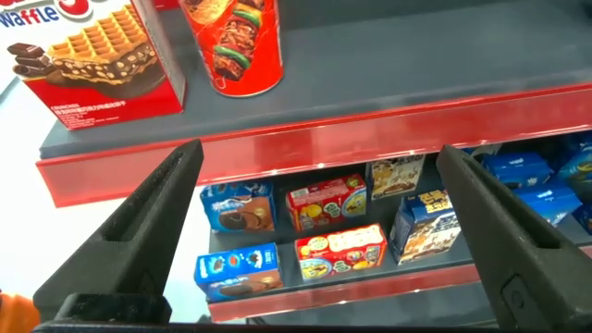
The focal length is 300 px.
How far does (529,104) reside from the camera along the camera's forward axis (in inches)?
9.24

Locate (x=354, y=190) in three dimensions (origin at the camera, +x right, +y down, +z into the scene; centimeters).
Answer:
(10.8, 3.6, 56.5)

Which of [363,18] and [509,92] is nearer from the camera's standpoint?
[509,92]

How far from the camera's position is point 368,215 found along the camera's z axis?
24.38 inches

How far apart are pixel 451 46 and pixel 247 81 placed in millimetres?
192

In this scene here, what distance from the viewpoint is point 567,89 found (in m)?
0.232

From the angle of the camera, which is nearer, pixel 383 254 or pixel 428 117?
pixel 428 117

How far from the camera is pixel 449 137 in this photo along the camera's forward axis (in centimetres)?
24.4

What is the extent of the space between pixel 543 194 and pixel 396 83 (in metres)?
0.414

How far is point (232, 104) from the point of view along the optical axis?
0.249 metres

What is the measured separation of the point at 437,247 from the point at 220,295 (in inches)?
15.21

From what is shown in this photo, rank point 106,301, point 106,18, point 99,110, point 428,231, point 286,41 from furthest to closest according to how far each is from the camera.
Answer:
point 428,231
point 286,41
point 99,110
point 106,18
point 106,301

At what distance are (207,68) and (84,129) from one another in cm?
10.9

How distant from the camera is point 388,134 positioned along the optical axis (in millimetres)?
239

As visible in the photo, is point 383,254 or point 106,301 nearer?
point 106,301

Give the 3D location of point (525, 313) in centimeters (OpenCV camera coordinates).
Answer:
(5.8, 3.6, 7.6)

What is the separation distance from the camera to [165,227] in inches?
3.64

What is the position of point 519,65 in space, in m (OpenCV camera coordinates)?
(0.188, -0.089, 0.254)

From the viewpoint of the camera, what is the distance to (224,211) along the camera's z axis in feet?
1.916

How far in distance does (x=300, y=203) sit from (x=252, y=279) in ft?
0.515

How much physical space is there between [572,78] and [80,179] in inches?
15.58

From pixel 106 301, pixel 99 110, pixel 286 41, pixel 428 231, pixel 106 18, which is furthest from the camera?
pixel 428 231

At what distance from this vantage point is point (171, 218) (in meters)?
0.097
